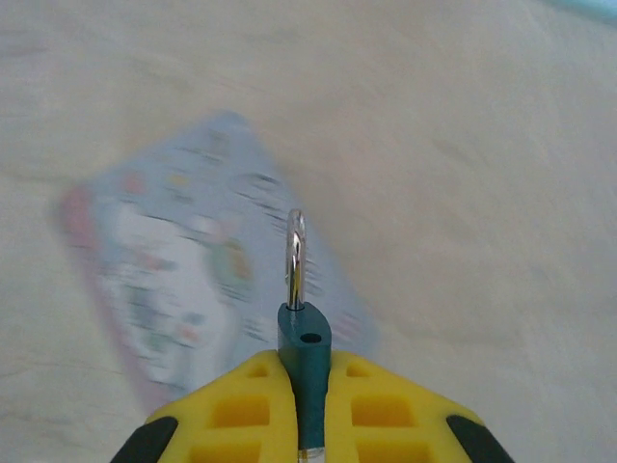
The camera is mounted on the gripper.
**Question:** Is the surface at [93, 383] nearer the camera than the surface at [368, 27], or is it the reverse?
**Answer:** The surface at [93, 383]

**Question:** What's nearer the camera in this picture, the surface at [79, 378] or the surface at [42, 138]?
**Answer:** The surface at [79, 378]

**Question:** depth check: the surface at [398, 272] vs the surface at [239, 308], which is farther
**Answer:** The surface at [398, 272]

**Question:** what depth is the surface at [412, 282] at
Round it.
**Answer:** 29 cm

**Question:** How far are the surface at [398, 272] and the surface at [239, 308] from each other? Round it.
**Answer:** 14 cm

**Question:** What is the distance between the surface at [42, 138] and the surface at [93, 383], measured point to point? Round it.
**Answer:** 21 cm

